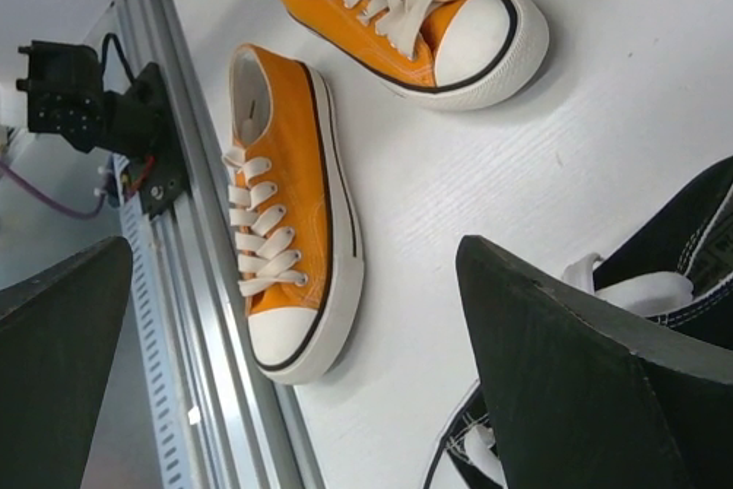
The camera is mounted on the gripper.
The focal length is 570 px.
How far is the white toe cap near (476, 32) from my fingertips? I need it in inches. Number only.

9.0

How far is the black sneaker near (694, 270) from my fingertips? I need it in inches. Number only.

6.6

